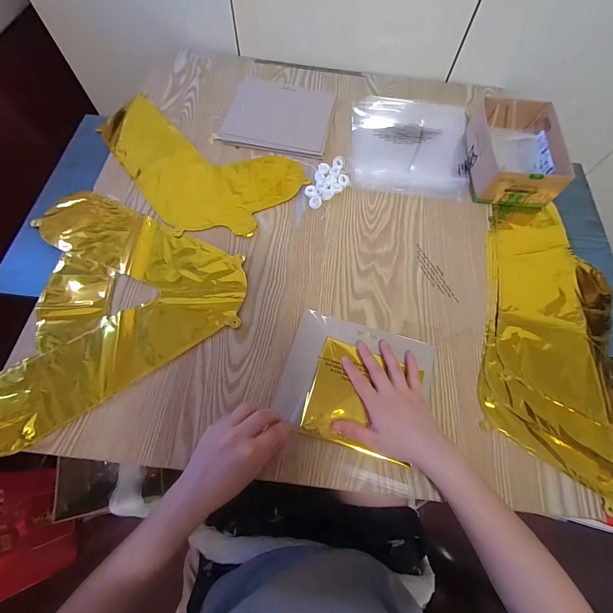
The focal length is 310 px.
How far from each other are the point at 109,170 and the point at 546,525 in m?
2.10

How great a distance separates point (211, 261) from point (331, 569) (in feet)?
1.46

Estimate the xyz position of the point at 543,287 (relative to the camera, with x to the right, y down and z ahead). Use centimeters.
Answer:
(37.9, -3.0, 49.8)

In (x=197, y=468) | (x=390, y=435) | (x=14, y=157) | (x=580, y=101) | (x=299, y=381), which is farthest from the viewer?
(x=580, y=101)

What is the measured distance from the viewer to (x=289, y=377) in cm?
41.5

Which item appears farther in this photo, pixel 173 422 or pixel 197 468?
pixel 173 422

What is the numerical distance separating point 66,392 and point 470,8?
0.93 meters

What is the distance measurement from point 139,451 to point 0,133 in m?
1.02

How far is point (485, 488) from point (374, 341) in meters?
0.21

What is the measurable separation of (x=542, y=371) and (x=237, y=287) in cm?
45.4

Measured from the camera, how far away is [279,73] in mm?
676

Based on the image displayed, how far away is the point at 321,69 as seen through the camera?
2.284 feet

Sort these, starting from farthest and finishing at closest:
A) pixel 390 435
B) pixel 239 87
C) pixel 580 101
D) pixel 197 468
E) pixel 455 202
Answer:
pixel 580 101 → pixel 239 87 → pixel 455 202 → pixel 390 435 → pixel 197 468

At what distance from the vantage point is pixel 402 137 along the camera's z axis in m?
0.61

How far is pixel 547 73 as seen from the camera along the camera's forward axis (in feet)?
3.83

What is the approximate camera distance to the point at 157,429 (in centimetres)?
38.7

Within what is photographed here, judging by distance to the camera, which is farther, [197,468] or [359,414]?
[359,414]

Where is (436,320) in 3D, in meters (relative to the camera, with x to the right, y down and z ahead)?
(0.193, 0.020, 0.463)

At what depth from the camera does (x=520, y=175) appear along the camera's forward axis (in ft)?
1.62

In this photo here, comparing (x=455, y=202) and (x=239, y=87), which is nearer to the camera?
(x=455, y=202)

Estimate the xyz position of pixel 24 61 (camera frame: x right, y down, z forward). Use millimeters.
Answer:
(-797, -692, 880)

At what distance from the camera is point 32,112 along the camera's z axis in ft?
3.03

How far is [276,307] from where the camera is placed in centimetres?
45.9
